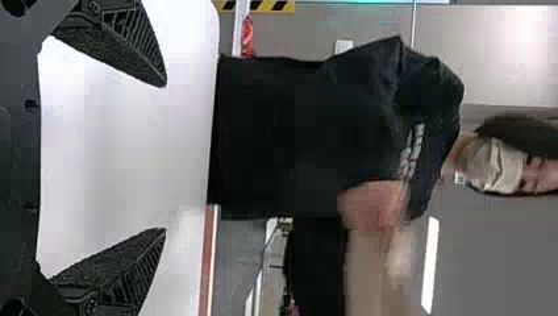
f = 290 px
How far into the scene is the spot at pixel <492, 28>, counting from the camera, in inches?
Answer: The spot at pixel <492, 28> sits about 74.2 in away.
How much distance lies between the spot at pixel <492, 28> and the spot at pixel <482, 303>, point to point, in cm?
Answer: Roughly 242.3 cm in a straight line.
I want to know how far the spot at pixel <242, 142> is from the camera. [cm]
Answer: About 62.4 cm.
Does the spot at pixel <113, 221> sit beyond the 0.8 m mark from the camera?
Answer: no
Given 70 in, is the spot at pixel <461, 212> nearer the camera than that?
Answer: no
